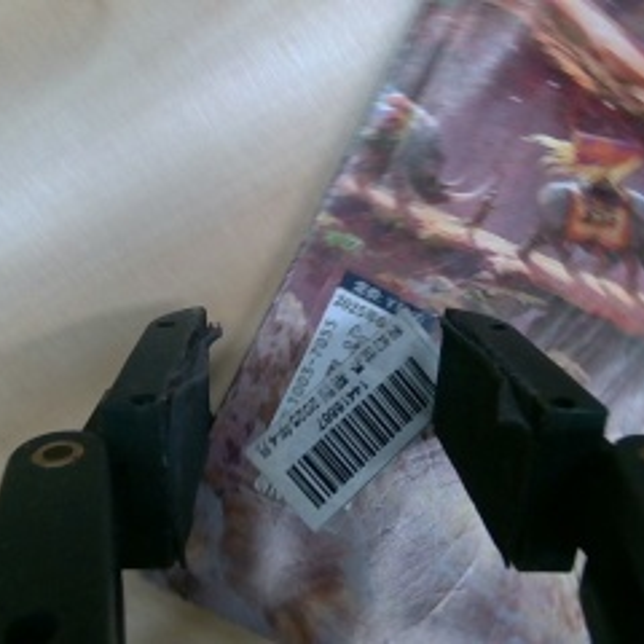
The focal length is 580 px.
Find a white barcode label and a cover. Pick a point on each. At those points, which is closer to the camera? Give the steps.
White barcode label: pixel (328, 446), depth ≈ 9.7 cm
Cover: pixel (583, 191), depth ≈ 12.0 cm
Depths: 9.7 < 12.0
Closer: white barcode label
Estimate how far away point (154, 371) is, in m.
0.075
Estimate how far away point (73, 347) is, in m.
0.105
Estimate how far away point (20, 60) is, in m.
0.106
